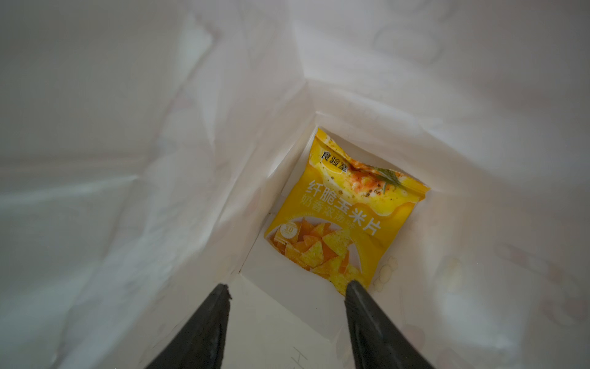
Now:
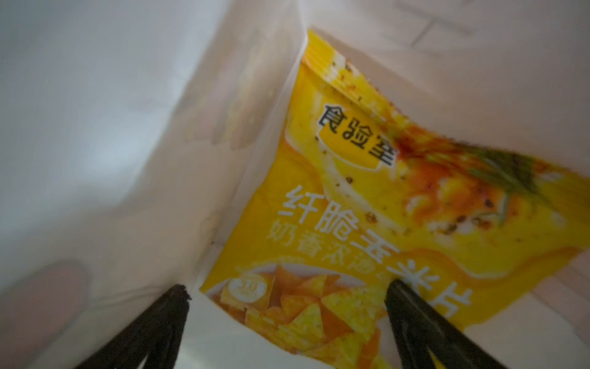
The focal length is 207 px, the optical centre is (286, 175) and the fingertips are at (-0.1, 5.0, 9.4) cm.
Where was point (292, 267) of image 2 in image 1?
[309, 219]
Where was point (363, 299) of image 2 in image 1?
[341, 236]
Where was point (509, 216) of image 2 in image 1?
[386, 190]
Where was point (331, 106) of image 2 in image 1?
[325, 152]
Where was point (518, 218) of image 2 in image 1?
[389, 190]
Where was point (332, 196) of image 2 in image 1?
[326, 185]
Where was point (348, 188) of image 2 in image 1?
[332, 181]
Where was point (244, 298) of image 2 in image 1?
[286, 235]
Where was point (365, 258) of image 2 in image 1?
[340, 213]
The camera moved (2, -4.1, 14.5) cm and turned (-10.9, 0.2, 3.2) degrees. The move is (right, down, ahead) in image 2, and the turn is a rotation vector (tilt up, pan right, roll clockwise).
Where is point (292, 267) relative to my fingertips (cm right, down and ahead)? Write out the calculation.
Match in image 1: (309, 219)
Lens distortion: small
With the camera's turn undone = (309, 219) rotated by (10.9, -0.2, -3.2) degrees = (309, 178)
Disparity in y = 178 − 267 = -89 px
Pixels from centre = 178 − 175 = 3 px
Depth = (focal length × move down − pixels from centre × move ahead) / disparity = (207 × (-4.1) − 3 × 14.5) / (-89) = (-848.7 − 43.5) / (-89) = -892.2 / (-89) = 10.0 cm
Right of the camera ≈ 0.3 cm
Down from the camera ≈ 4.2 cm
Offset = (right, down, depth) − fingertips = (0.3, 4.2, 10.0) − (-0.1, 5.0, 9.4) = (0.4, -0.8, 0.6) cm
Between the fingers? maybe
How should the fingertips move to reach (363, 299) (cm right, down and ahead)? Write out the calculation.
Match in image 1: (341, 236)
Lens distortion: small
With the camera's turn undone = (341, 236) rotated by (10.9, -0.2, -3.2) degrees = (340, 192)
Disparity in y = 192 − 299 = -107 px
Pixels from centre = 192 − 175 = 17 px
Depth = (focal length × move down − pixels from centre × move ahead) / disparity = (207 × (-4.1) − 17 × 14.5) / (-107) = (-848.7 − 246.5) / (-107) = -1095.2 / (-107) = 10.2 cm
Right of the camera ≈ 3.9 cm
Down from the camera ≈ 5.7 cm
Offset = (right, down, depth) − fingertips = (3.9, 5.7, 10.2) − (-0.1, 5.0, 9.4) = (4.0, 0.7, 0.8) cm
Between the fingers? maybe
